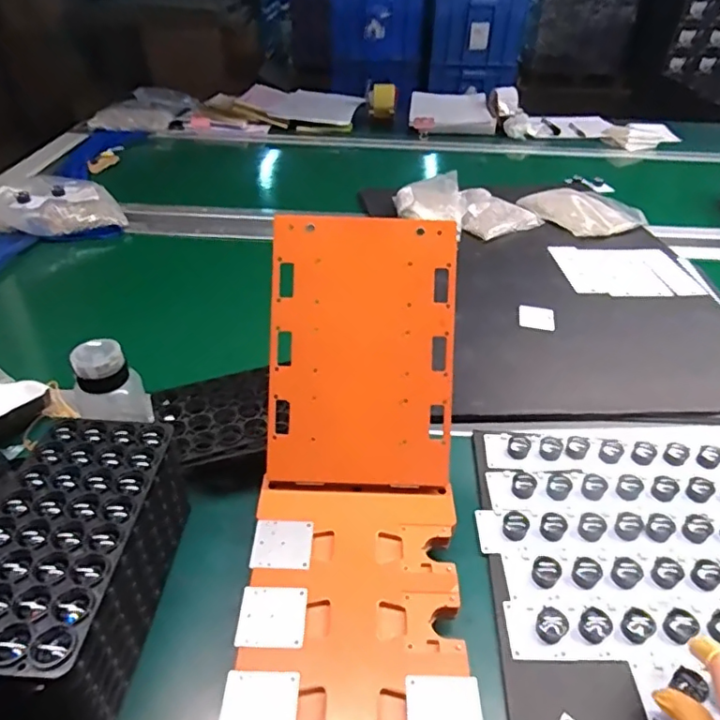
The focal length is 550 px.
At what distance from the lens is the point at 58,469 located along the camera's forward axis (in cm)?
41.1

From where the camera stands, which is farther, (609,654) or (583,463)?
(583,463)

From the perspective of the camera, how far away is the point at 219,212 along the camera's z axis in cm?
99.6

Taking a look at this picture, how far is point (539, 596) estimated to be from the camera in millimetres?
447

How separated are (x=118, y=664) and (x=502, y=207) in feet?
2.957

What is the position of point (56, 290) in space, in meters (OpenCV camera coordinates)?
(-0.478, -0.110, 0.869)

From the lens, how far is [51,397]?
1.966ft

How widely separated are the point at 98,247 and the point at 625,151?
1207mm

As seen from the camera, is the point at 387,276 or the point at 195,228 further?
the point at 195,228

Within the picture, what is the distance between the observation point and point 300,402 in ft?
1.578

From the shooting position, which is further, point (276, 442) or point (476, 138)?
point (476, 138)

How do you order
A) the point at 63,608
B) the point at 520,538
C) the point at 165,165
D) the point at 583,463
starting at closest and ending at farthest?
the point at 63,608
the point at 520,538
the point at 583,463
the point at 165,165

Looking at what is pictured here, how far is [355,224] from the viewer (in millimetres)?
485

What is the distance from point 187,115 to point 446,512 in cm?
132.7

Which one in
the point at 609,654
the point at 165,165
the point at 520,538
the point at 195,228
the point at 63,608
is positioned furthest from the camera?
the point at 165,165

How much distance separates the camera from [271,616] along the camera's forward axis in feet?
1.320

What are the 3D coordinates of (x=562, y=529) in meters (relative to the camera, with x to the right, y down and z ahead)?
(0.179, 0.149, 0.486)

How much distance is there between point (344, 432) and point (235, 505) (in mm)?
123

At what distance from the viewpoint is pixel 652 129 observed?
1425 millimetres

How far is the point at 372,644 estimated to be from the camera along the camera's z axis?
0.391 meters

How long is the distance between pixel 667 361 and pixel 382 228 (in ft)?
1.505

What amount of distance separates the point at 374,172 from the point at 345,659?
2012mm

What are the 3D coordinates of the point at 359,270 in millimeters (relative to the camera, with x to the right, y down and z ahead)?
(0, -79, 485)
